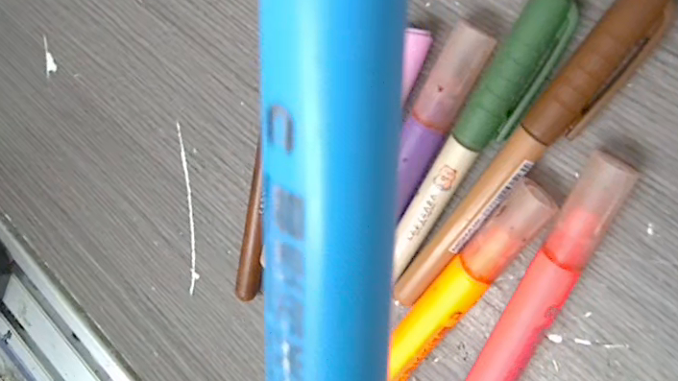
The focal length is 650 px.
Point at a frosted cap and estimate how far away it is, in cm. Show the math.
Location: (501, 238)
Opposite edges: (472, 273), (543, 190)
Size in pixels = sqrt((543 - 472)**2 + (273 - 190)**2) = 109 px
True size ~ 3.7 cm
Distance from the camera = focal length * true size / size in pixels = 650 * 3.7 / 109 = 22.1 cm
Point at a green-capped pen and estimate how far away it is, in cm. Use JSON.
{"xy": [514, 79], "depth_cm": 21.6}
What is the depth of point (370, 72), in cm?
6.1
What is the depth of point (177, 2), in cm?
31.0
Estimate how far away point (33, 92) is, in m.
0.376
